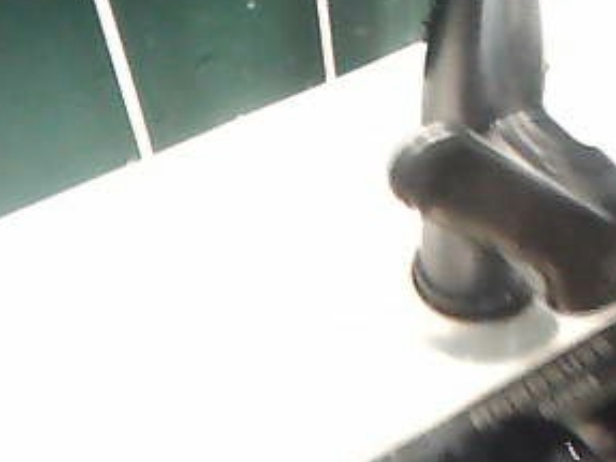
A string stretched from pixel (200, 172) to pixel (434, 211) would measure 15 cm.
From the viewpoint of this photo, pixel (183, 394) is 35 cm away.
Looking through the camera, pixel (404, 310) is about 36 cm away.
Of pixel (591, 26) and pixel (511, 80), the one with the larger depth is pixel (591, 26).
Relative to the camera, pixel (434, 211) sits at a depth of 22 cm.
